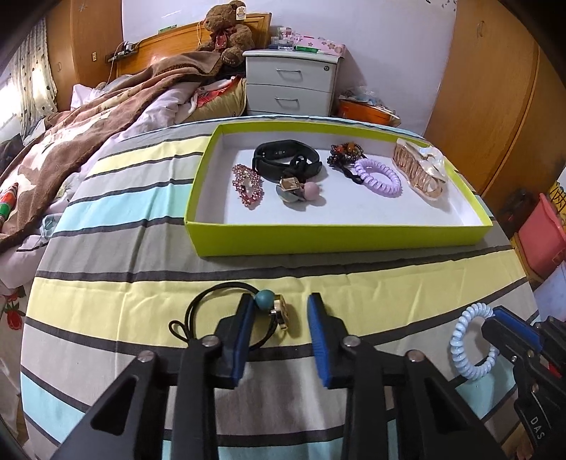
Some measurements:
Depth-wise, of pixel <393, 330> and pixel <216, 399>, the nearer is pixel <216, 399>.
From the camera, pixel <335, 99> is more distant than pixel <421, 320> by 0.881 metres.
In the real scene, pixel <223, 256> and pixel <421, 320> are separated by 0.145 metres, point to point.
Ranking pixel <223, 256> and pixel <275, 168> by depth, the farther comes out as pixel <275, 168>.
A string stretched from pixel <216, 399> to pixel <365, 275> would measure 0.122 metres.
